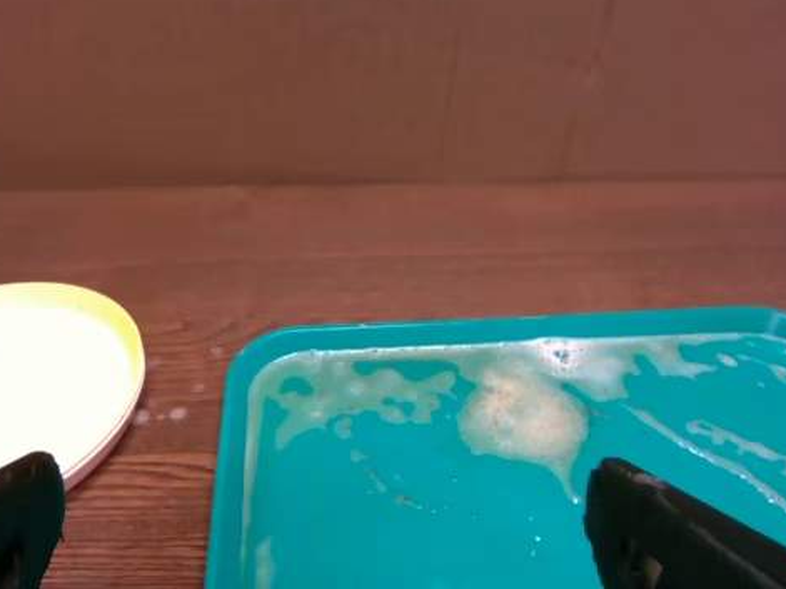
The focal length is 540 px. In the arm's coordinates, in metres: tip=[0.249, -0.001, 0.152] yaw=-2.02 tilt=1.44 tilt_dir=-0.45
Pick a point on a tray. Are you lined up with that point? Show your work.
Tray: at (292, 491)
Going straight down, the gripper lands: below the picture
Gap right in the picture ≈ -0.014 m
Gap up in the picture ≈ 0.114 m
Picture right, in the arm's axes = (cos(yaw), sin(yaw)) = (cos(-2.02), sin(-2.02)) = (-0.434, -0.901)
Picture up, in the arm's axes = (-sin(yaw), cos(yaw)) = (0.901, -0.434)
Move = gap right × picture right + gap up × picture up = -0.014 × (-0.434, -0.901) + 0.114 × (0.901, -0.434) = (0.109, -0.037) m
New position = tip + move = (0.249, -0.001) + (0.109, -0.037) = (0.358, -0.038) m
Distance to move = √(0.109² + (-0.037)²) = 0.115 m
Lined up (within 0.02 m)? 0.115 ≥ 0.02, so no
